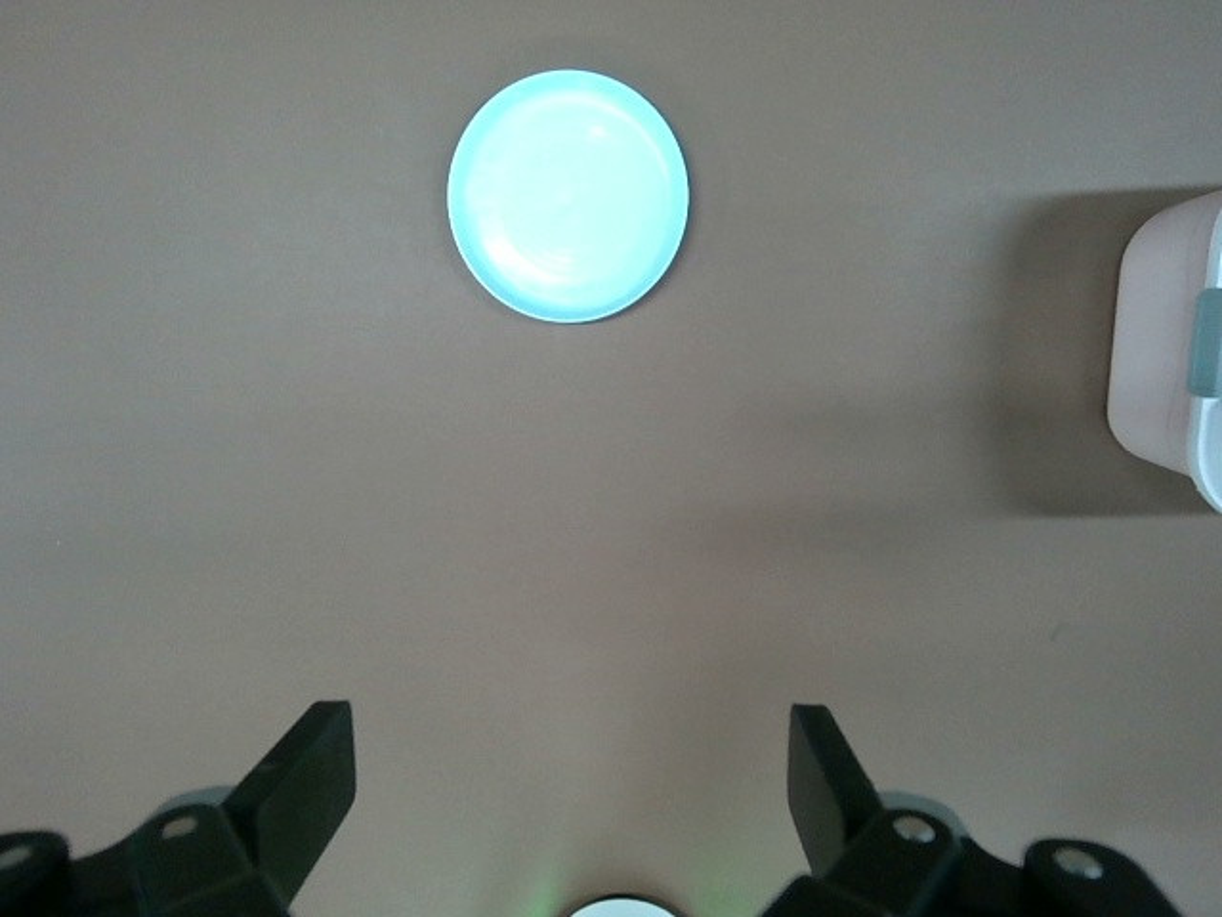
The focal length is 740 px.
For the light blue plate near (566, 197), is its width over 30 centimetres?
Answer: No.
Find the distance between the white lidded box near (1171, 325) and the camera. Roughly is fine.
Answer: 49 centimetres.
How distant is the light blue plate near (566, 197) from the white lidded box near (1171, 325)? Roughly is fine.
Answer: 43 centimetres.
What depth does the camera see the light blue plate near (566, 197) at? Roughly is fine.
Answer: 57 centimetres.
